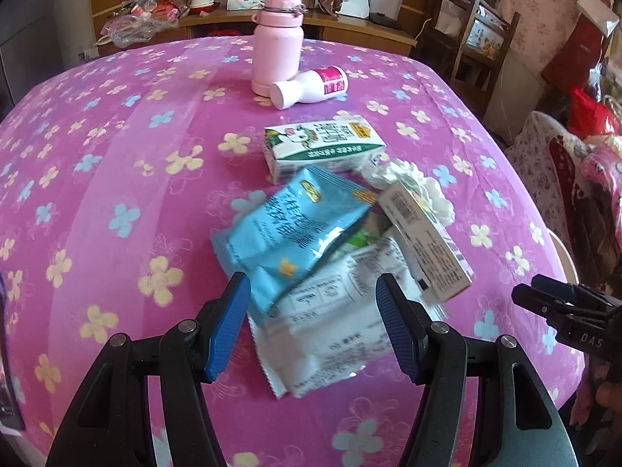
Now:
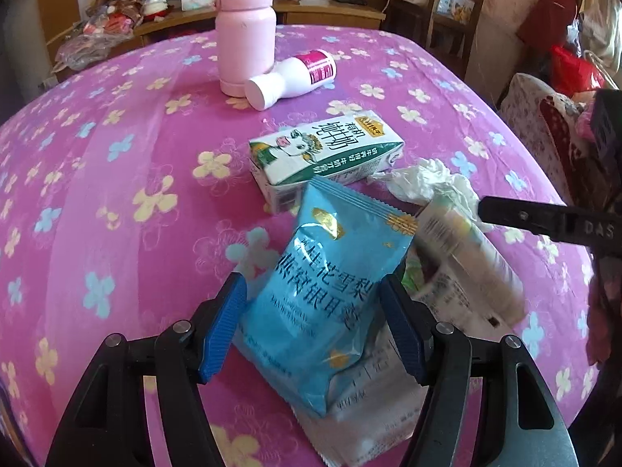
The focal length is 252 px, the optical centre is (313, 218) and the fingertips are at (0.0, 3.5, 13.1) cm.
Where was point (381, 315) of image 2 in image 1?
[333, 251]
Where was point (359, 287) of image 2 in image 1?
[318, 226]
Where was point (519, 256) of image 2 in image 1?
[482, 258]
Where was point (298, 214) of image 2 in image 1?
[289, 180]
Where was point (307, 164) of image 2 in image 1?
[304, 149]
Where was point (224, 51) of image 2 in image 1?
[257, 58]
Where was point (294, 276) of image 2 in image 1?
[275, 213]
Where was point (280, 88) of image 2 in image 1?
[298, 94]
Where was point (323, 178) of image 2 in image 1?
[315, 163]
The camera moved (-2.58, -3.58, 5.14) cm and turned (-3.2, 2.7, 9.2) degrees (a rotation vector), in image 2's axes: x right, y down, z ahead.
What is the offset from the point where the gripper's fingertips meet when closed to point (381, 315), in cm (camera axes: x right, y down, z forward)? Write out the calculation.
Match in image 1: (333, 251)
Lens distortion: too large to triangulate
Depth by eye ≈ 11.6 cm
Right of the camera ≈ 3.4 cm
Down from the camera ≈ 4.9 cm
From the fingertips = (right, down, depth) − fingertips = (3.4, 4.9, 11.6) − (0.0, 3.5, 13.1) = (3.4, 1.4, -1.5) cm
Between the fingers? maybe
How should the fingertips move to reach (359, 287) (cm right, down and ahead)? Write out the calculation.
Match in image 1: (318, 226)
Lens distortion: small
Corrected for the turn = (318, 226) rotated by (3.2, -2.7, -9.2) degrees = (306, 212)
Shift in y = 212 − 287 = -75 px
Pixels from centre = 212 − 218 = -6 px
Depth = (focal length × move down − pixels from centre × move ahead) / shift = (252 × (-3.58) − (-6) × 5.14) / (-75) = (-902.16 − (-30.84)) / (-75) = -871.32 / (-75) = 11.6 cm
Right of the camera = (x − centre x) × depth / focal length = (359 − 313) × 11.6 / 252 = 2.1 cm
Down from the camera = (y − centre y) × depth / focal length = (287 − 218) × 11.6 / 252 = 3.2 cm
From the fingertips = (right, down, depth) − fingertips = (2.1, 3.2, 11.6) − (0.0, 3.5, 13.1) = (2.1, -0.3, -1.5) cm
Between the fingers? maybe
